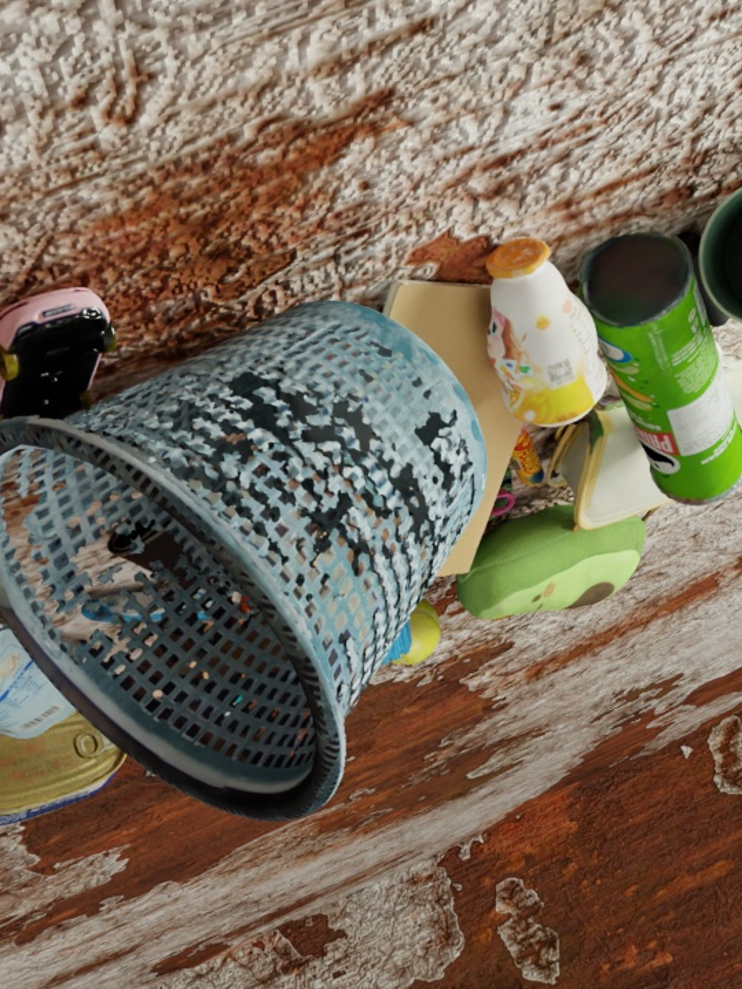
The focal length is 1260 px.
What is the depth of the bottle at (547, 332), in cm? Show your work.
Edges: (509, 240), (570, 423)
Physical size ≈ 11.1 cm
Size in the image = sqrt((570 - 509)^2 + (423 - 240)^2) = 193 px
Depth = focal length * physical size / size in the image = 1260 * 11.1 / 193 = 72.5 cm
